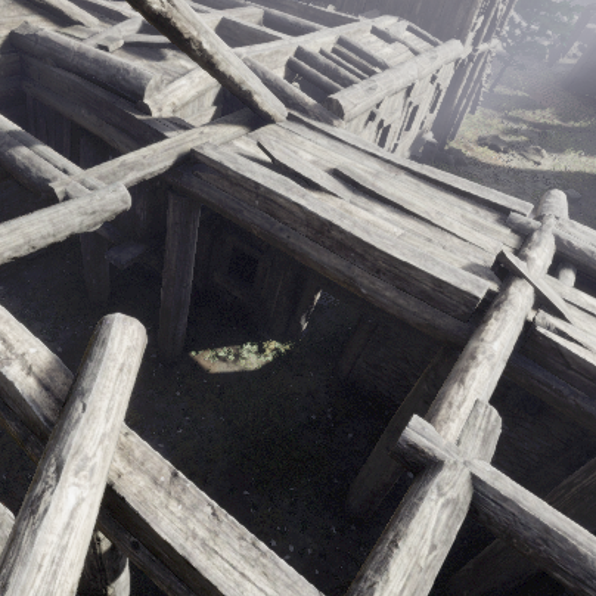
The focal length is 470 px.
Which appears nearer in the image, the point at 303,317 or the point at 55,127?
the point at 55,127

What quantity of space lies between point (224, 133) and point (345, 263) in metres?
3.10

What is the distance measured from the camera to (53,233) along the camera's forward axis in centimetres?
491

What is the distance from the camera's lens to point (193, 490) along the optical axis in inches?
128

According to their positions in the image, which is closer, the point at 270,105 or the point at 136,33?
the point at 270,105

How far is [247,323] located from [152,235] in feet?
12.7

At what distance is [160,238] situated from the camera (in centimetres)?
888

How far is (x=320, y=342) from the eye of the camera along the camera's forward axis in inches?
480

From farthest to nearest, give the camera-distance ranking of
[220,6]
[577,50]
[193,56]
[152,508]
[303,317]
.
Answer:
[577,50], [220,6], [303,317], [193,56], [152,508]

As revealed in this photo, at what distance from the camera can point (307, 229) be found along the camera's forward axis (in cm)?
630

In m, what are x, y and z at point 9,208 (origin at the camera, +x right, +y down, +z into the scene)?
(-6.59, -2.03, 9.86)

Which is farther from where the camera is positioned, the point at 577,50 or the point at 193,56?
the point at 577,50

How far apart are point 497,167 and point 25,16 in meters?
21.9

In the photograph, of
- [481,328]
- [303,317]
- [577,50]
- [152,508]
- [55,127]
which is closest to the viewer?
[152,508]

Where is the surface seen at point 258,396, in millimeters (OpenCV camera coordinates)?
(-885, 2038, 9952)

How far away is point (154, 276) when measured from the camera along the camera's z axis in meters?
12.2

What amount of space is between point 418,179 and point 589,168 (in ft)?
76.1

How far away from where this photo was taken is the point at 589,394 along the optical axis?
5.51 metres

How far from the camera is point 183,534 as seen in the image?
3.03 meters

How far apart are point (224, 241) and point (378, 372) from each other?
452 centimetres

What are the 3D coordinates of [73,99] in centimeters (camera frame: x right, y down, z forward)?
(-393, -346, 761)

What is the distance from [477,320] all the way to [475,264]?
79 centimetres

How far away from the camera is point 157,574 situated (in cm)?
327
